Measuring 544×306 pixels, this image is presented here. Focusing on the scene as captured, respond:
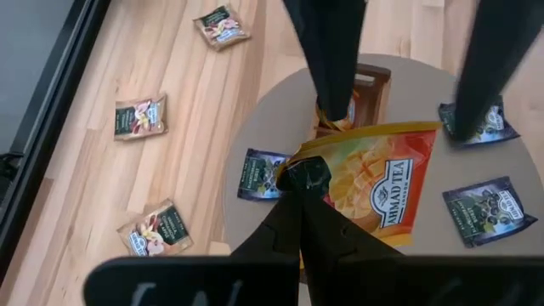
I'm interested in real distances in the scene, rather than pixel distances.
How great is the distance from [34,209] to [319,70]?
1.419ft

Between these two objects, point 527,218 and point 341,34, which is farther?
point 527,218

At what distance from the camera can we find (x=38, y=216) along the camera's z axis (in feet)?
1.180

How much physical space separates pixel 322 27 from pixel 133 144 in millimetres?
348

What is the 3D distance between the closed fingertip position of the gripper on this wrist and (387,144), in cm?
4.3

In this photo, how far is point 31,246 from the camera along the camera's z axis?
34.9 centimetres

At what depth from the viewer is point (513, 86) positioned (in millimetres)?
357

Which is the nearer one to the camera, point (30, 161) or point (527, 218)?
point (527, 218)

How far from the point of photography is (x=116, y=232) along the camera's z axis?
346mm

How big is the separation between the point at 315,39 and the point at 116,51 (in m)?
0.425

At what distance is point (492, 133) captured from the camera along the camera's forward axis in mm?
331

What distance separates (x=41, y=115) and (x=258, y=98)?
307mm

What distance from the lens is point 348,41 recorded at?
115mm

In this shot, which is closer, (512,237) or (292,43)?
(512,237)

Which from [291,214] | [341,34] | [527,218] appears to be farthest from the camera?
[527,218]

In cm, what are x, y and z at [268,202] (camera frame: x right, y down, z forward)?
(-0.7, 5.8, 33.9)

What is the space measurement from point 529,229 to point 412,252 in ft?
0.433

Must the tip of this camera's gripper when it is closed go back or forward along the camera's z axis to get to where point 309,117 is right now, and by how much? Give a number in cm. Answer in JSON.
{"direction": "forward", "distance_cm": 25.7}

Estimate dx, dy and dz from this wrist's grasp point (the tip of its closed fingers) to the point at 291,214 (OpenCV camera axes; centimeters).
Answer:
(-0.5, -0.2, -2.9)

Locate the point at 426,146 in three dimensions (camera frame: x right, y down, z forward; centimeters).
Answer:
(6.5, -0.4, 11.7)

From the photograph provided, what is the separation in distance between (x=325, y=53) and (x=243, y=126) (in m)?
0.268

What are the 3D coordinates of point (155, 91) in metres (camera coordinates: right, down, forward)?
(-0.173, -0.093, 0.399)

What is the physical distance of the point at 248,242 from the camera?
65mm

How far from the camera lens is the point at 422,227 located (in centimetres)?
31.8

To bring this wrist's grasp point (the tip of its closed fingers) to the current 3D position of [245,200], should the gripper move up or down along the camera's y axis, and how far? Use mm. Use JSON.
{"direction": "down", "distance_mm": 36}

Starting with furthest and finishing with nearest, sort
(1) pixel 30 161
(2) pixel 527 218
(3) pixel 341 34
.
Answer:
(1) pixel 30 161, (2) pixel 527 218, (3) pixel 341 34

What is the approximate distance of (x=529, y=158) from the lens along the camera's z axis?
329mm
